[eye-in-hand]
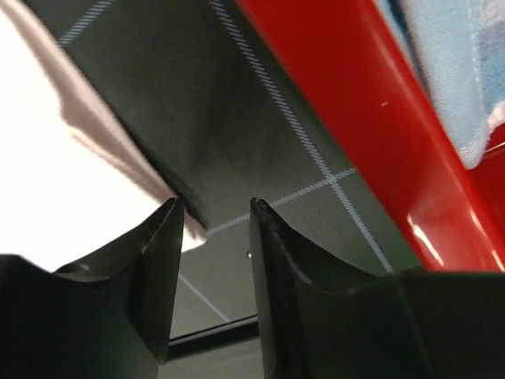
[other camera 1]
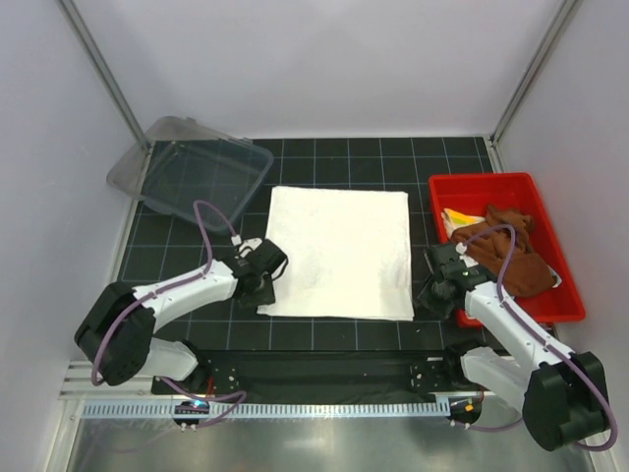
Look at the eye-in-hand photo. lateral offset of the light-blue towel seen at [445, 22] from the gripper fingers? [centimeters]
Right 5.5 centimetres.
